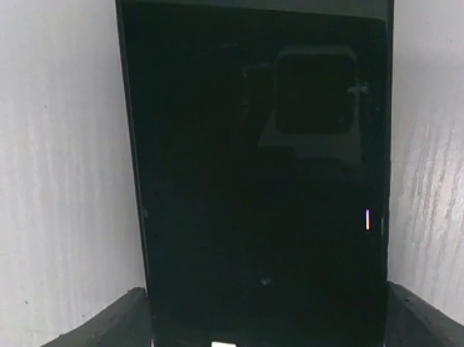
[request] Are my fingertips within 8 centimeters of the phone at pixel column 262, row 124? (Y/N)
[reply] Y
